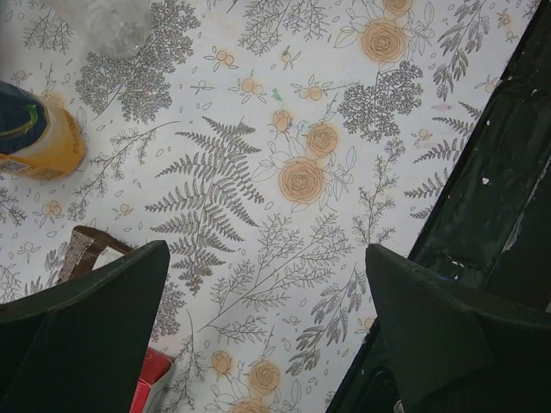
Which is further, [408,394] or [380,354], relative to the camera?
[380,354]

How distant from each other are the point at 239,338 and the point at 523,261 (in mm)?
257

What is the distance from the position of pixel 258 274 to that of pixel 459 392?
0.224 metres

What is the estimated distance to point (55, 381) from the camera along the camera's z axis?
0.252ft

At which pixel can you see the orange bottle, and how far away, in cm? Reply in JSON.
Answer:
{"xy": [34, 138], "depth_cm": 24.0}

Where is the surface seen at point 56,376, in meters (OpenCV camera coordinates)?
(-0.049, 0.038, 0.077)

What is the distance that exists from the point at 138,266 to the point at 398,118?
0.263 meters

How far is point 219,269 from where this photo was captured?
0.297 metres

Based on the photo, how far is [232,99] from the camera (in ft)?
0.993

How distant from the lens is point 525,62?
0.984 feet

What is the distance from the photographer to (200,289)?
0.973 ft

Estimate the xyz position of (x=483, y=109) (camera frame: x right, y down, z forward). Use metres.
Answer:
(0.191, -0.089, 0.297)

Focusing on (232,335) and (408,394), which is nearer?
(408,394)

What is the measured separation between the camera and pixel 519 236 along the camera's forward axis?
29.3 cm

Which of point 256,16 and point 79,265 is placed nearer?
point 79,265

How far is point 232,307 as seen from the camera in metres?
0.295

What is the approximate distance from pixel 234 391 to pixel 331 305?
0.113 m

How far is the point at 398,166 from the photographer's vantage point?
0.297 metres
